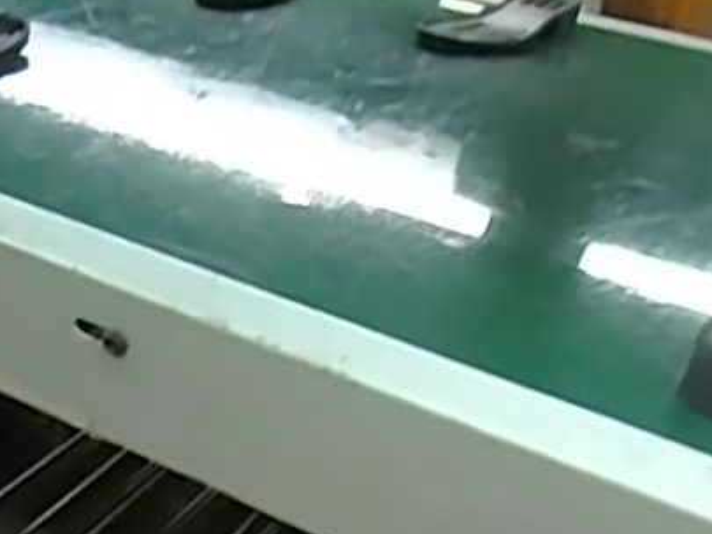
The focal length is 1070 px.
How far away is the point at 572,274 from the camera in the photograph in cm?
54.9

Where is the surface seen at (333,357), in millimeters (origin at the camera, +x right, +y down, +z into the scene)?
(-10, 36, 416)

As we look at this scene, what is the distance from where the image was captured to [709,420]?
0.46m

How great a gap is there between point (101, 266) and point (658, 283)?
28.0 cm

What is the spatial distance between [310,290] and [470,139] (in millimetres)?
284

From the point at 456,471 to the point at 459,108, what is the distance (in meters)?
0.43

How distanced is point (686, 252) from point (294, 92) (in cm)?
30.0

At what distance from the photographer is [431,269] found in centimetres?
53.4

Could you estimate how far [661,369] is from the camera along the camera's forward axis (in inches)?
19.55

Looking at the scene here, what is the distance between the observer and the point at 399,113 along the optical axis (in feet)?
2.51

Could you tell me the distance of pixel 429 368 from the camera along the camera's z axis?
0.42 meters

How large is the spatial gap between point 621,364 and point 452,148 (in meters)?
0.26

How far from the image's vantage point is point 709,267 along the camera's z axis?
0.60m

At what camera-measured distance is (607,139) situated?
781 millimetres

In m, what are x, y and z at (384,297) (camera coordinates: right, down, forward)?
(0.012, 0.015, 0.495)

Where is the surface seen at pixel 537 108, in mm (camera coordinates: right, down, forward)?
(131, -116, 829)

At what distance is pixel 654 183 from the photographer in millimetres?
705

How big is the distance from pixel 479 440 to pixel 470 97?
476 millimetres
